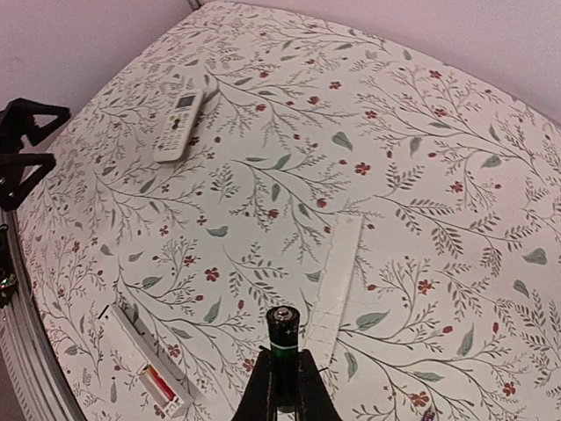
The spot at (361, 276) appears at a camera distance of 27.3cm.
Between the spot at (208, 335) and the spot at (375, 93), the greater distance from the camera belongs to the spot at (375, 93).
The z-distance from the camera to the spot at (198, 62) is 49.9cm.
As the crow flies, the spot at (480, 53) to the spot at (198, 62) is 47.4cm.
